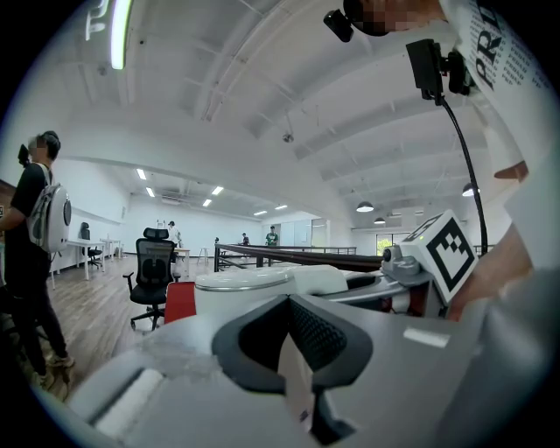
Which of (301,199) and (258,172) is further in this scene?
(301,199)

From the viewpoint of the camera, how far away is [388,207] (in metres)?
4.683

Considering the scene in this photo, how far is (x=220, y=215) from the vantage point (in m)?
5.641

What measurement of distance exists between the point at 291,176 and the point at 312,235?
259.3cm

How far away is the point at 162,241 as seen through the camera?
1330 millimetres

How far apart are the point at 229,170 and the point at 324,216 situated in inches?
139.74

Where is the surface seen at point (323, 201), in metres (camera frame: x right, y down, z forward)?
(1.429, -0.898, 4.419)

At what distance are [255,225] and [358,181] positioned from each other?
4491 millimetres

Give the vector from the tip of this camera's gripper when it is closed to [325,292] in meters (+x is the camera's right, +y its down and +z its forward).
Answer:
(0.039, 0.019, 0.024)

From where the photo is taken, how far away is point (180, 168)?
173.8cm

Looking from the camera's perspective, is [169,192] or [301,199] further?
[169,192]

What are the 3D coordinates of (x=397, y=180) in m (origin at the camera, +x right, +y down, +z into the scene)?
(4.016, -1.634, 3.582)

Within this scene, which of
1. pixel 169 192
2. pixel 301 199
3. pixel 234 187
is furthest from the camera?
pixel 169 192

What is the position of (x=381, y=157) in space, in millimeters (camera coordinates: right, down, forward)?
(2842, -2006, 3012)

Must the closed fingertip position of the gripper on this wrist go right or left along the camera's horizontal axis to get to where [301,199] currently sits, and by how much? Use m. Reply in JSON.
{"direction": "right", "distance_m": 0.543}

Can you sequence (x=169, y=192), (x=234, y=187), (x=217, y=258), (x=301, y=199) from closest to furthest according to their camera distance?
1. (x=217, y=258)
2. (x=234, y=187)
3. (x=301, y=199)
4. (x=169, y=192)

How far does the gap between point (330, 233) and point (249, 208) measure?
3.522 metres

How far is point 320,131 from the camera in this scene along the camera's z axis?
2.625 m

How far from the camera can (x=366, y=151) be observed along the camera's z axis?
2.980 metres

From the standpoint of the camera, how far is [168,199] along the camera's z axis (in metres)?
4.399

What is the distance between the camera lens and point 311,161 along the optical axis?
377.4 centimetres

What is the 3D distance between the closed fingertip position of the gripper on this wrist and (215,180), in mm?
2527

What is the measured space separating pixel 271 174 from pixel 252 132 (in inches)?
42.73

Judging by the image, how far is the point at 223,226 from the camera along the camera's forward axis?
5589mm

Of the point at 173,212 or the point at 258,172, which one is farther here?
the point at 173,212

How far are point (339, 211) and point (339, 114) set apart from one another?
3.752m

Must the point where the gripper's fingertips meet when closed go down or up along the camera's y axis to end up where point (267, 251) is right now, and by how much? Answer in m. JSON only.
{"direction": "down", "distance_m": 0.140}
